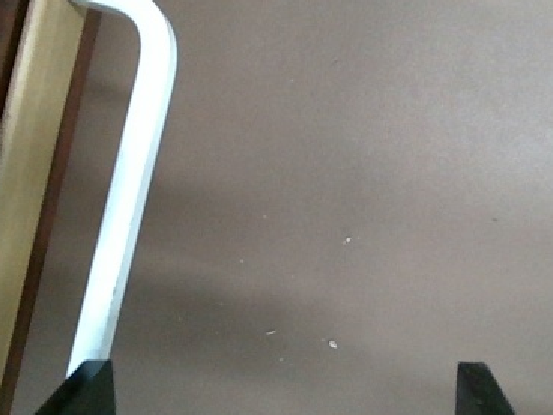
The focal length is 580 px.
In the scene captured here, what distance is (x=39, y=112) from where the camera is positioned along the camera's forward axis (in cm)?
15.8

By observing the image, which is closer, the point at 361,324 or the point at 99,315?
the point at 99,315

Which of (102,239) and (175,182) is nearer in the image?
(102,239)

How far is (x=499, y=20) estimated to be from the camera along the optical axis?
282 mm

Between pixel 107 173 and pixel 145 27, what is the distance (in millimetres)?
172

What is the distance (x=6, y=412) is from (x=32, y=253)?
0.052m

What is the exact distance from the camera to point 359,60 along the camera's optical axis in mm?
291

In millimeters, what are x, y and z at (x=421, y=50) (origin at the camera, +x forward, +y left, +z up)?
(287, -74, 80)

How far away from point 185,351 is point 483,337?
0.154m

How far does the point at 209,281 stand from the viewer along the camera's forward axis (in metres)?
0.307

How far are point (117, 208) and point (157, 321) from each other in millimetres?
172

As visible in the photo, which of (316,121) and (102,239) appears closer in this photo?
(102,239)

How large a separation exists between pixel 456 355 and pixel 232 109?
0.561 feet

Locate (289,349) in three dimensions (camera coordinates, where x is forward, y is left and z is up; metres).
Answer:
(0.305, -0.007, -0.073)

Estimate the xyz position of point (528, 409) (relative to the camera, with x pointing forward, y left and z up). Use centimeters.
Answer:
(29.6, -13.0, -10.4)

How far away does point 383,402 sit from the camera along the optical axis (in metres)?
0.303

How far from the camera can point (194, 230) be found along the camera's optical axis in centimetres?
30.5

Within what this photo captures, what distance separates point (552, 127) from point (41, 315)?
0.281 m

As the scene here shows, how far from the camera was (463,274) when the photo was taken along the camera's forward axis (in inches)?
11.57

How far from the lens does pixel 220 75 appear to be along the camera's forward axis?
298 millimetres

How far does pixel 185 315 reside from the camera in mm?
309
